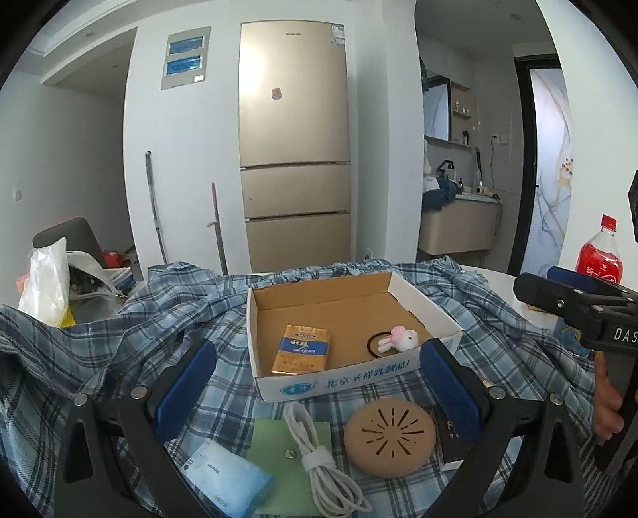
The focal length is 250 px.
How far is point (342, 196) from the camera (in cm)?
117.5
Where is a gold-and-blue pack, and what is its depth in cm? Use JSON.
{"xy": [302, 353], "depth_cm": 25.9}
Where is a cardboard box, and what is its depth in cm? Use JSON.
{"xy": [355, 308], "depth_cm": 37.8}
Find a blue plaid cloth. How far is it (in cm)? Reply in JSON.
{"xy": [191, 310], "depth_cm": 33.9}
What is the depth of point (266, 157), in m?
1.02
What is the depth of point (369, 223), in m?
1.61
